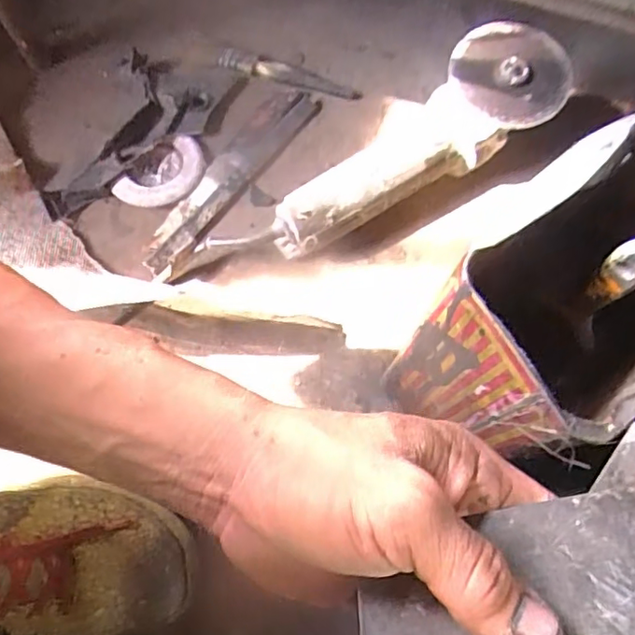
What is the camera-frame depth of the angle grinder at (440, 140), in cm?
54.0
